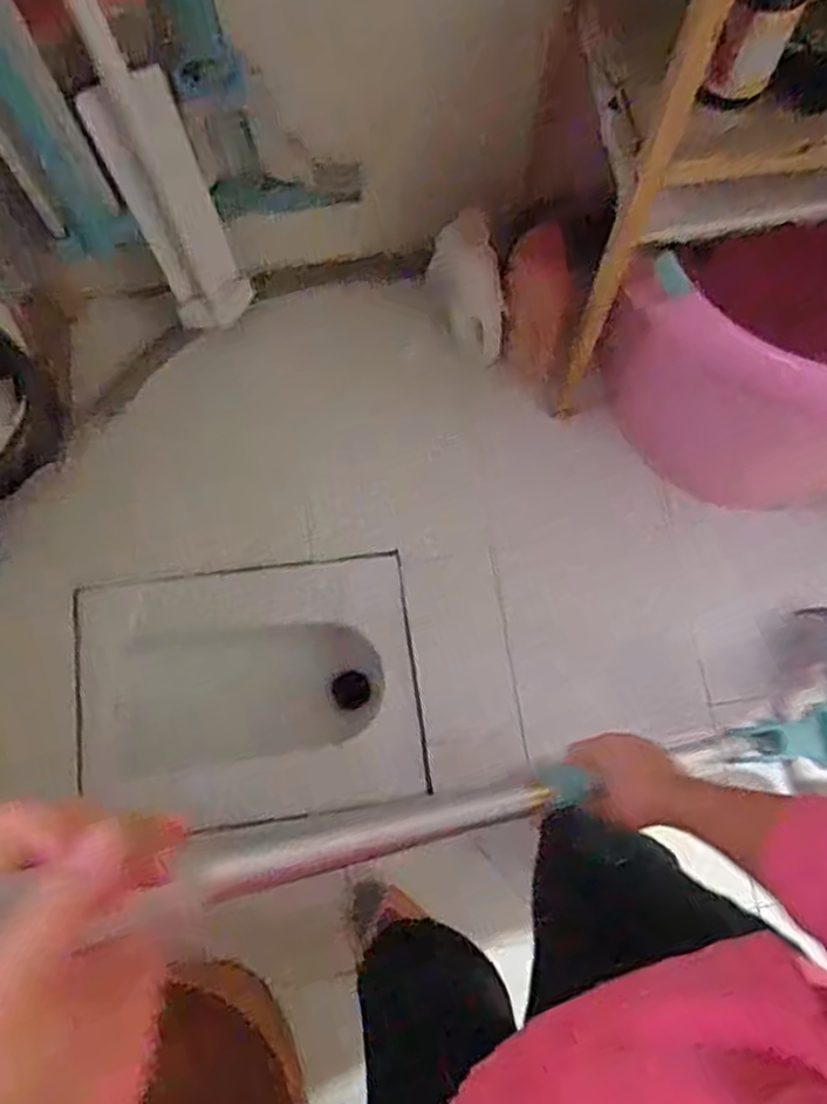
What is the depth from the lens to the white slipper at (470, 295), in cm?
128.1
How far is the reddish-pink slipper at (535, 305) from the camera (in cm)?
128.3
